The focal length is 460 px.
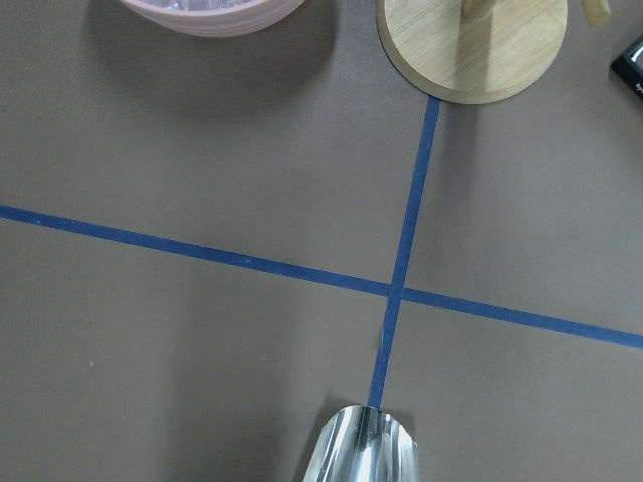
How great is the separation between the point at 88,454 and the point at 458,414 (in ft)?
0.94

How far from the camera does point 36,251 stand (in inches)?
14.47

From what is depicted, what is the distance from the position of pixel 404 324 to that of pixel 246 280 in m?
0.13

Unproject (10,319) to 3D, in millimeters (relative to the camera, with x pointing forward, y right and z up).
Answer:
(364, -245, -63)

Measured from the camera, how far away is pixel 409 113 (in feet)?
1.23

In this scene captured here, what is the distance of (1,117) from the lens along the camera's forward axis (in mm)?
375

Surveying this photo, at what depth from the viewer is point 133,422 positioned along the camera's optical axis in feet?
1.18

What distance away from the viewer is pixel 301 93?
0.38 metres

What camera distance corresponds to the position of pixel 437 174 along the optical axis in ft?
1.22

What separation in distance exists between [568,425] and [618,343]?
74 millimetres

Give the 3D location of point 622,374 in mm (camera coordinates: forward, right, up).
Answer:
(359, 232, -104)

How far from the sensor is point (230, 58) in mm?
378

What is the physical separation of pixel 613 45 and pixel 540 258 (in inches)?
7.32

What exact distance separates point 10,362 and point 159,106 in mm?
232

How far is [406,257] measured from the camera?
366 mm

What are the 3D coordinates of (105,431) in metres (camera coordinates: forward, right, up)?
(0.358, -0.167, -0.148)

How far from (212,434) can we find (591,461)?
291 mm

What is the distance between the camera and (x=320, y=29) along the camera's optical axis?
38.0 cm
